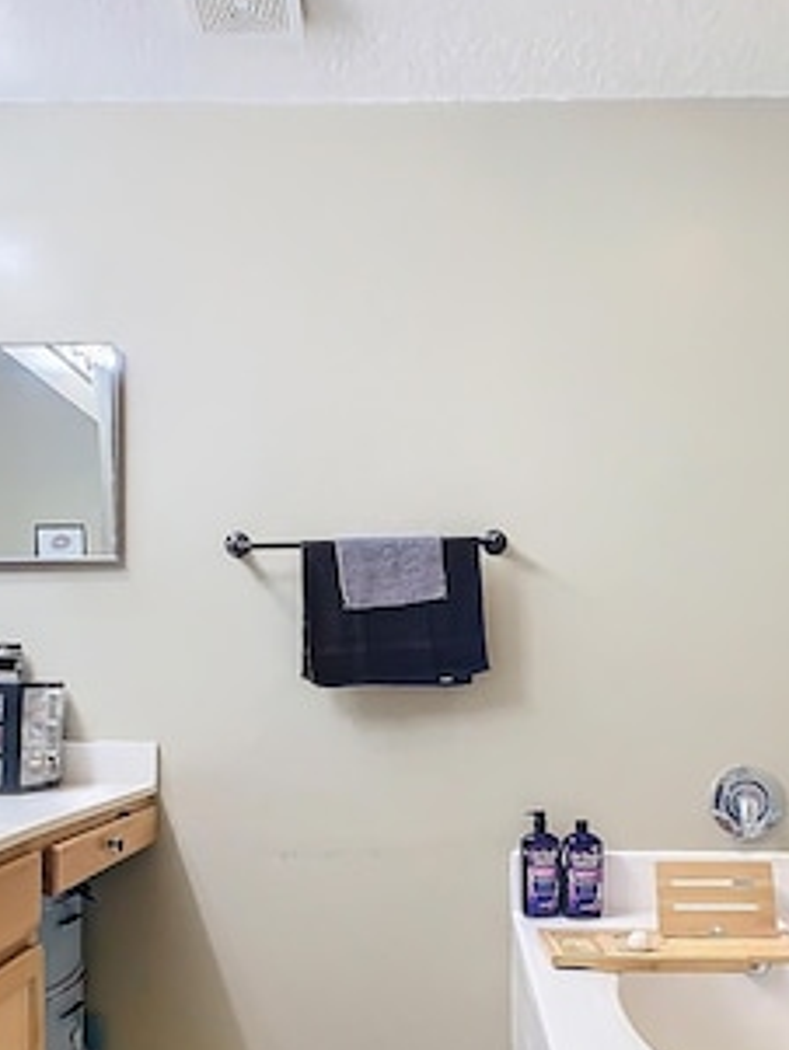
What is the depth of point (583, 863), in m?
2.203
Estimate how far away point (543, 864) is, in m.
2.207
